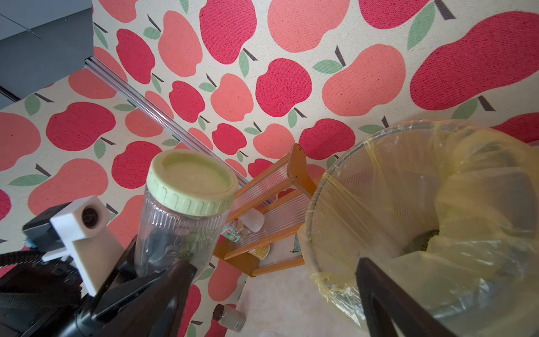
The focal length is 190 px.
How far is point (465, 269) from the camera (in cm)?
14.7
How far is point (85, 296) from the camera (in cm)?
19.6
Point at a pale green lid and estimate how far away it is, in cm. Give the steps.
Pixel: (191, 183)
Endpoints: (148, 171), (234, 194)
Size in the image = √((234 - 148)² + (194 - 171)²) = 89 px
Actual size ≈ 7.2 cm
Depth = focal length · actual size / size in the image = 190 · 7.2 / 89 = 15.4 cm
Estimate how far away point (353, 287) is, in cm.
19.1
